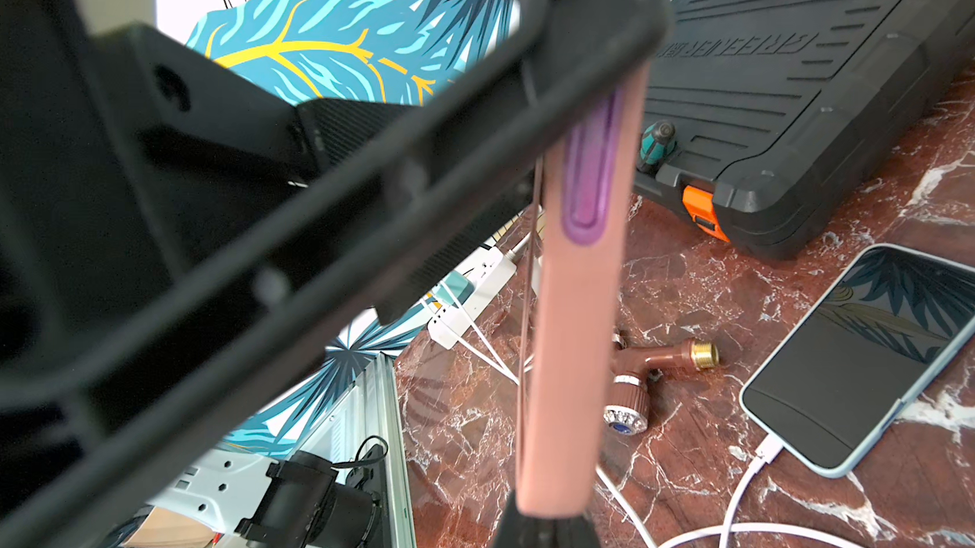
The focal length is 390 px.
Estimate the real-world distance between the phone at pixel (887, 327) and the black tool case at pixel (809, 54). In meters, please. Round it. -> 0.22
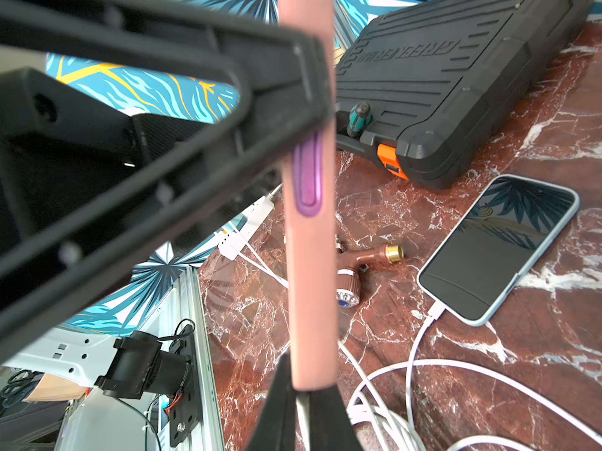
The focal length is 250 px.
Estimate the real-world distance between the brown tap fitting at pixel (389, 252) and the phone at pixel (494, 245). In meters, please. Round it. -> 0.10
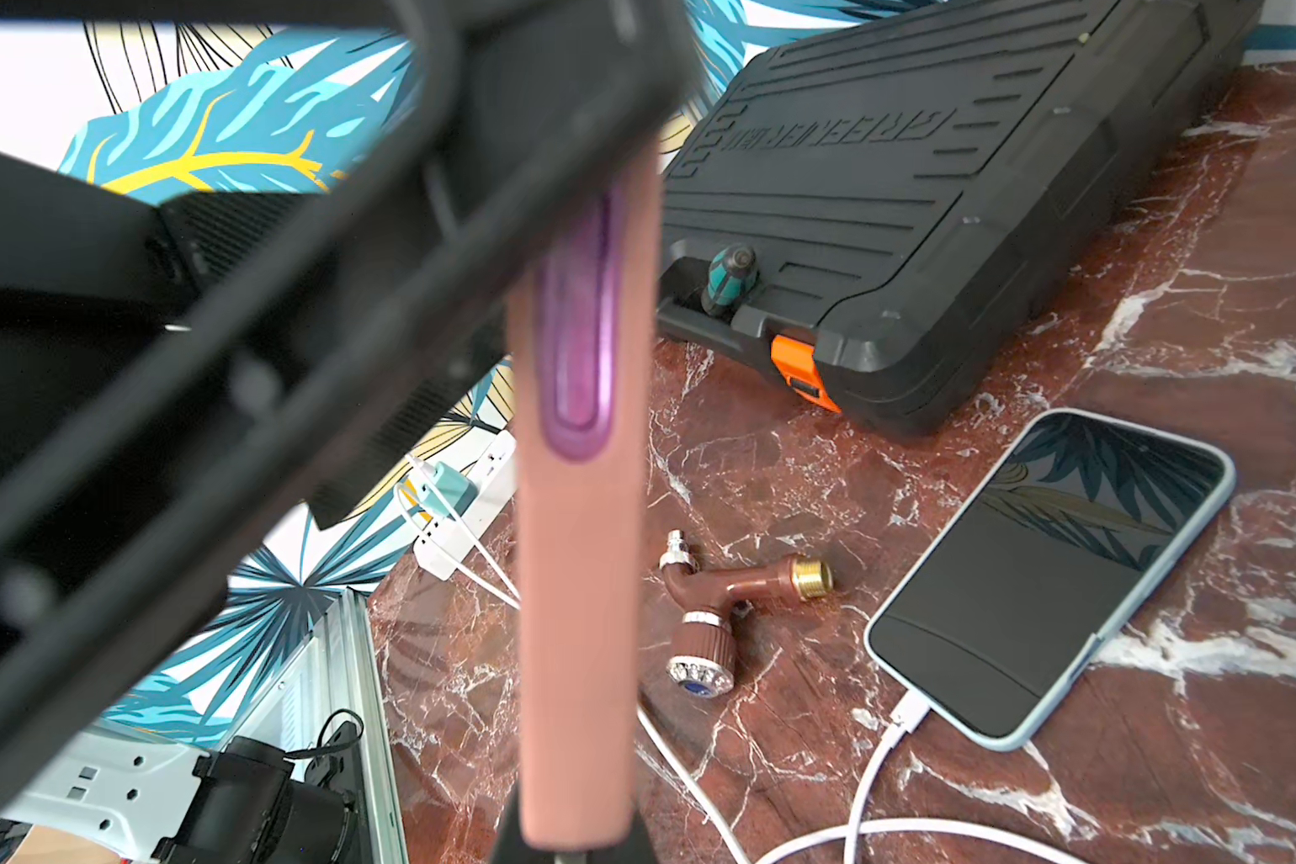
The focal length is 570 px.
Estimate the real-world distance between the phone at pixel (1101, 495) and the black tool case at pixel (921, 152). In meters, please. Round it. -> 0.21
